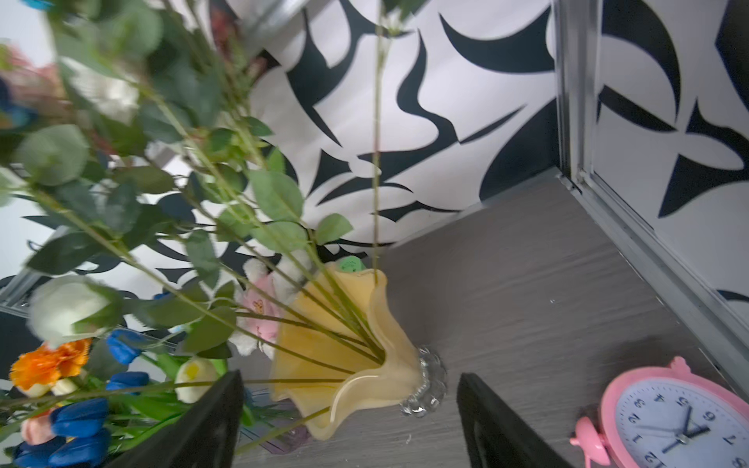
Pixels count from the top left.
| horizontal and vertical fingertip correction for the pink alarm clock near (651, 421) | right 10 in and down 6 in |
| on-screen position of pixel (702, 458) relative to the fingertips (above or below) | below |
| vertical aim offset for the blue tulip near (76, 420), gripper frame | down 7 in |
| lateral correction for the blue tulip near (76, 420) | left 11 in |
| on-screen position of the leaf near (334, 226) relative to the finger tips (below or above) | above |
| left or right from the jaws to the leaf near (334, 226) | left |
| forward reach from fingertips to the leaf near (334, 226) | 8 in |
